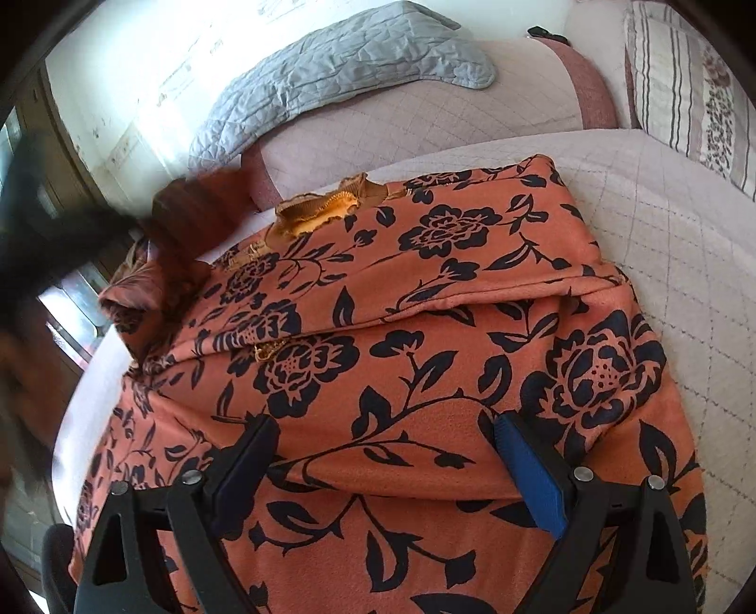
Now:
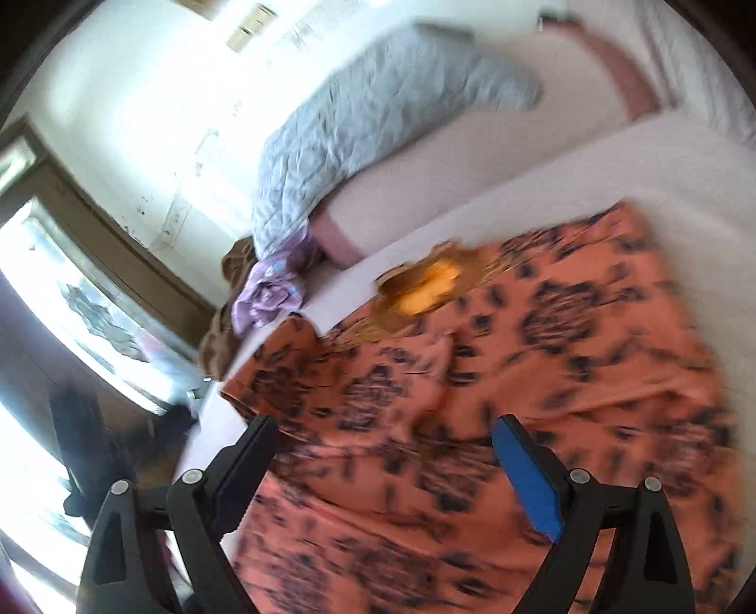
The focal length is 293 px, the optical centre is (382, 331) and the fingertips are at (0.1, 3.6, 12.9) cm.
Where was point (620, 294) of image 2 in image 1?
[517, 217]
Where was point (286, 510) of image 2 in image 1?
[135, 420]
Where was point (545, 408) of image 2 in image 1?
[405, 301]
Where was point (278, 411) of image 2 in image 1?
[152, 321]
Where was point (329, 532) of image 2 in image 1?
[164, 440]
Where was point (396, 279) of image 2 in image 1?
[298, 207]
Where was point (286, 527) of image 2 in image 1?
[131, 439]
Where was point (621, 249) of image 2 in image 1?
[527, 186]
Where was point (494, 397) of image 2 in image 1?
[352, 292]
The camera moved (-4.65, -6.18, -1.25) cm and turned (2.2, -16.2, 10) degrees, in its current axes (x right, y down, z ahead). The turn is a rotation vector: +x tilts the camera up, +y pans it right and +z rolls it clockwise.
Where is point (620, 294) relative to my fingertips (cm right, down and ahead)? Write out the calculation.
In image 1: (517, 217)
Lens distortion: too large to triangulate
Depth ≈ 15.3 cm
Right of the camera ≈ 16.6 cm
Down from the camera ≈ -2.5 cm
From the fingertips = (right, down, depth) - fingertips = (16.6, -2.5, 15.3) - (0.1, 3.6, 12.9) = (16.5, -6.1, 2.4) cm
Between the fingers? no
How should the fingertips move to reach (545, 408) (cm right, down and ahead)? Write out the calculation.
In image 1: (405, 301)
Lens distortion: too large to triangulate
Depth ≈ 15.1 cm
Right of the camera ≈ 9.7 cm
Down from the camera ≈ 4.6 cm
From the fingertips = (right, down, depth) - fingertips = (9.7, 4.6, 15.1) - (0.1, 3.6, 12.9) = (9.6, 1.0, 2.2) cm
Between the fingers? no
